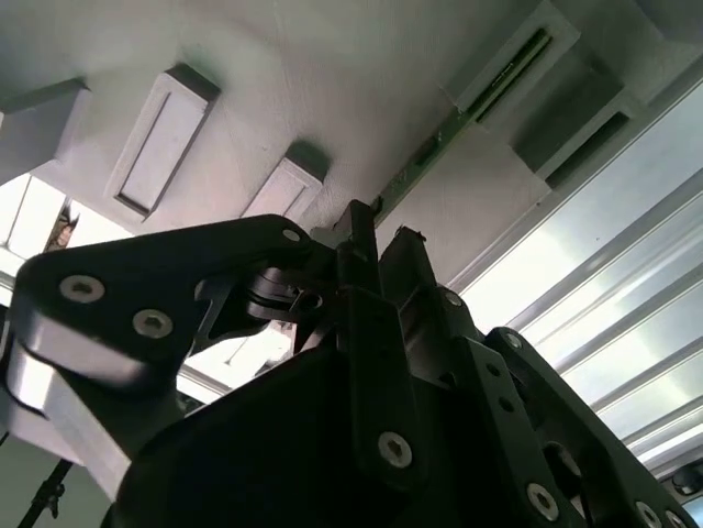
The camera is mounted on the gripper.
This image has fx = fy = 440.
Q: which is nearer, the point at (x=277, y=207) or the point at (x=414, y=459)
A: point at (x=414, y=459)
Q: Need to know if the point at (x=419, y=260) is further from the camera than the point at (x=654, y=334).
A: Nope
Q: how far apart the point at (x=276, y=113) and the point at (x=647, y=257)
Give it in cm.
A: 17.1
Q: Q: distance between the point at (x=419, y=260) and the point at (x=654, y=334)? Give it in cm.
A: 15.3
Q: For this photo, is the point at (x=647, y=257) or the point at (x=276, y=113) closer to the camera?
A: point at (x=276, y=113)
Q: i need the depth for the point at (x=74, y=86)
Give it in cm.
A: 15.1
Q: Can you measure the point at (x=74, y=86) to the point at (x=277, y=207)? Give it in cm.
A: 8.2
